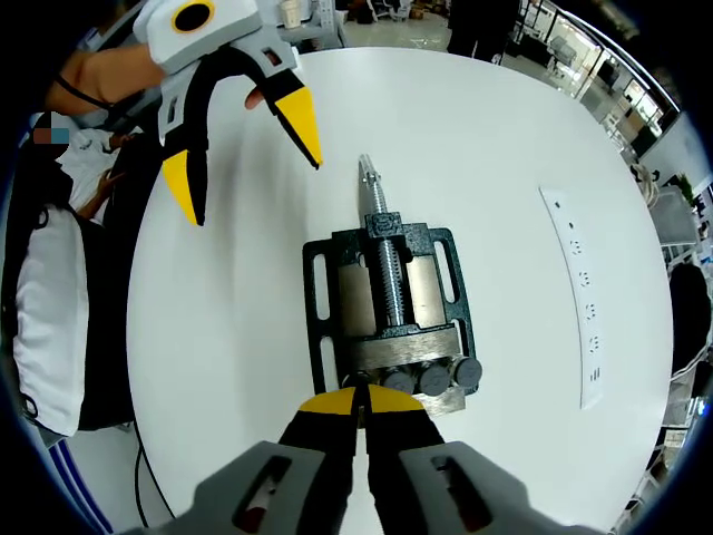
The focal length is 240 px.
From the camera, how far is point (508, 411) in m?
0.17

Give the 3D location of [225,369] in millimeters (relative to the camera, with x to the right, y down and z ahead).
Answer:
(-126, 88, 182)

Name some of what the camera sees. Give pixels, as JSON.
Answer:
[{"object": "white power strip", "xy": [580, 300]}]

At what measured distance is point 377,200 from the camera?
0.18 metres

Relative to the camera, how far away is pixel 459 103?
276 mm

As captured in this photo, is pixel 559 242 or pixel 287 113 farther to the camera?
pixel 559 242

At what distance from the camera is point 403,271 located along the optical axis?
0.18 m

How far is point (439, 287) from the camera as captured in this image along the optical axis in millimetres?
176

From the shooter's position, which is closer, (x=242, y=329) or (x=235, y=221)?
(x=242, y=329)

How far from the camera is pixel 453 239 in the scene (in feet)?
0.67

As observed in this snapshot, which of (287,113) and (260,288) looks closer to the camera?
(287,113)

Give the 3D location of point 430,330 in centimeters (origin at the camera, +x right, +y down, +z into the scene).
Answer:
(4.7, 3.7, 14.9)

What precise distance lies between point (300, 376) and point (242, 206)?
0.18 meters

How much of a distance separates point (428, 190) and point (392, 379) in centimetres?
18.8

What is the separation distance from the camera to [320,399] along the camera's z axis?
8.9 centimetres

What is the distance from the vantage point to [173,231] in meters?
0.22

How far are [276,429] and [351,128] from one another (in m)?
0.34

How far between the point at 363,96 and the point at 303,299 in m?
0.30
